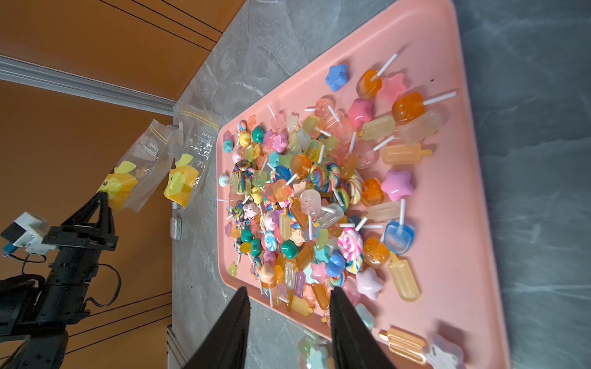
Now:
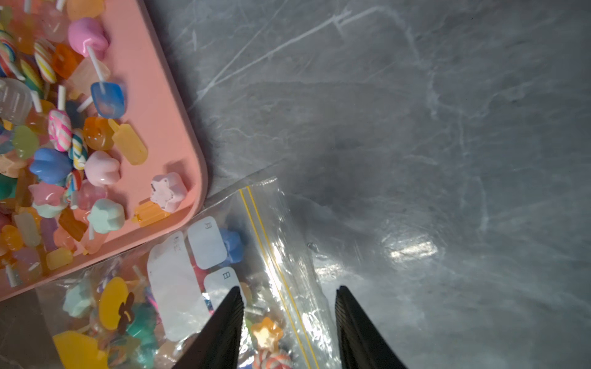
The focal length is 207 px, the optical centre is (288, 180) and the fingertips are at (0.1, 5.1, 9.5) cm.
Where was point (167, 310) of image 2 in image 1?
out of view
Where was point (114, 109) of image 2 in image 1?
[399, 244]
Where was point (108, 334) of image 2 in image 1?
out of view
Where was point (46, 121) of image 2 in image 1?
[341, 231]
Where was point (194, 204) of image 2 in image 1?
out of view
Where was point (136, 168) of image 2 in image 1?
[402, 301]
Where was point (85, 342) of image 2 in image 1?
out of view
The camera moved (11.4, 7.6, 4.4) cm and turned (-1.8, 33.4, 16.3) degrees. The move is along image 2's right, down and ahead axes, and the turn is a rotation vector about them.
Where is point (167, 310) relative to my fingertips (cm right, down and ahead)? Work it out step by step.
In image 1: out of view, so can't triangulate
Depth ~ 13.5 cm
Right of the camera ~ -7.9 cm
Down from the camera ~ 7.9 cm
From the fingertips = (right, down, depth) - fingertips = (-7.9, 7.9, 13.5) - (0.1, 5.1, 9.5) = (-8.0, 2.8, 4.0) cm
Between the fingers? no
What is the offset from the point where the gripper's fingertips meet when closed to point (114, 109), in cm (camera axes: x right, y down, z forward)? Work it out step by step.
In image 1: (399, 244)
Lens distortion: small
Without the rotation = (399, 244) rotated by (1.8, -33.4, -16.3) degrees = (281, 216)
Shift in x = 281 - 114 = 167 px
Pixels from centre = 281 - 288 = -7 px
Depth = (focal length * move right - pixels from centre * move ahead) / shift = (207 * 11.4 - (-7) * 4.4) / 167 = (2359.8 - (-30.8)) / 167 = 2390.6 / 167 = 14.3 cm
Right of the camera ~ -12.0 cm
Down from the camera ~ -4.5 cm
From the fingertips = (right, down, depth) - fingertips = (-12.0, -4.5, 14.3) - (0.1, 5.1, 9.5) = (-12.1, -9.6, 4.8) cm
Between the fingers? no
